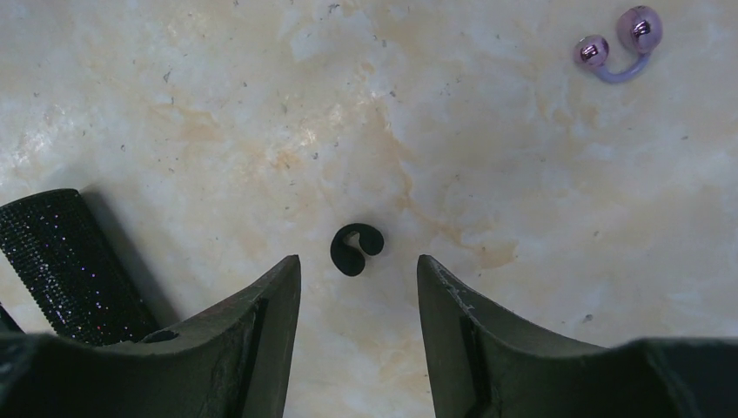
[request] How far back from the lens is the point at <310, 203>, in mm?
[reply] Approximately 191 mm.
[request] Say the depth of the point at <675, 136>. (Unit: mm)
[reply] Approximately 163 mm.
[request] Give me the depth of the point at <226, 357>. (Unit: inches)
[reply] Approximately 2.6 in.
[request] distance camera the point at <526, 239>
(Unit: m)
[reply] Approximately 0.182 m.
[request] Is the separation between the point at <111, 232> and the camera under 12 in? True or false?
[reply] True.
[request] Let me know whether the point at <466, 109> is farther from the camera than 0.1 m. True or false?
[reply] True.
